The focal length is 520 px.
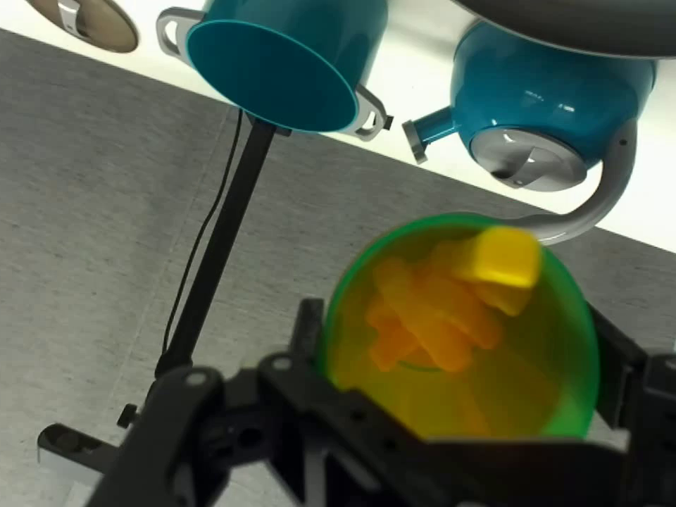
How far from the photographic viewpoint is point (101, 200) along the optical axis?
100.8 centimetres

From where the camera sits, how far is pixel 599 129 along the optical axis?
0.937 ft

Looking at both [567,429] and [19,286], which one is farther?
[19,286]

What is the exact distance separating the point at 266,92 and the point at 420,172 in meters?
0.681

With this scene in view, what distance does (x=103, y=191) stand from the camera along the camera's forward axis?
3.315 ft

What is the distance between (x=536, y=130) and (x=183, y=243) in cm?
82.1

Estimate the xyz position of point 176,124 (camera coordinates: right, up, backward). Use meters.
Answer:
(-0.320, 0.256, -1.026)

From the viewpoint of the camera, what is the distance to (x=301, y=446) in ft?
0.330

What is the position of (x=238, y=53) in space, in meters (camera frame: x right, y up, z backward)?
(-0.069, 0.138, -0.357)

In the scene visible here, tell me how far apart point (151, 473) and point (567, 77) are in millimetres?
278

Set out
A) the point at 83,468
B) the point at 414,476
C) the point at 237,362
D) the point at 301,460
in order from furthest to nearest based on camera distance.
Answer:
the point at 237,362, the point at 83,468, the point at 301,460, the point at 414,476

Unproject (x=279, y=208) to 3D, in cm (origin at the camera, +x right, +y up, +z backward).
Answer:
(-11.6, 8.8, -102.2)

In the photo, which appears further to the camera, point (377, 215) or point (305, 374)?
point (377, 215)

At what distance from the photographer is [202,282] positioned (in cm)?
55.3

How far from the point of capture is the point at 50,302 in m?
0.986

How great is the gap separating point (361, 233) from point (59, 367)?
24.55 inches

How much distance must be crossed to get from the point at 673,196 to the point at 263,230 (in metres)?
0.723

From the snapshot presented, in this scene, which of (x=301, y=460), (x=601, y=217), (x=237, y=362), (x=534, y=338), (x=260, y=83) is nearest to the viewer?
(x=301, y=460)

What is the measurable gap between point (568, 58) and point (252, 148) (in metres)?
0.375

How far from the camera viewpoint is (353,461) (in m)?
0.084

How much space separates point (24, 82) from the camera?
3.409ft

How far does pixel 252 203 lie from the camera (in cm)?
102.3
